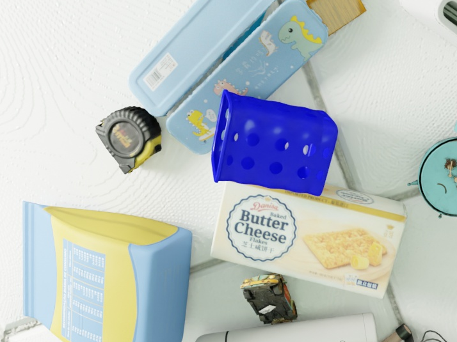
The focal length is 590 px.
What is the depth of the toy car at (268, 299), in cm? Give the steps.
Opposite edges: (258, 275), (279, 323)
True span ≈ 6.2 cm
Span in the image = √((279 − 258)² + (323 − 275)²) = 52 px
Depth = focal length × true span / span in the image = 590 × 6.2 / 52 = 70.3 cm
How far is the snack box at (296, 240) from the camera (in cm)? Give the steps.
Opposite edges: (219, 208), (396, 251)
True span ≈ 21.0 cm
Span in the image = √((396 − 219)² + (251 − 208)²) = 182 px
Depth = focal length × true span / span in the image = 590 × 21.0 / 182 = 68.1 cm
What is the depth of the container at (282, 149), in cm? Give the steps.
Opposite edges: (214, 133), (333, 155)
True span ≈ 12.7 cm
Span in the image = √((333 − 214)² + (155 − 133)²) = 121 px
Depth = focal length × true span / span in the image = 590 × 12.7 / 121 = 61.9 cm
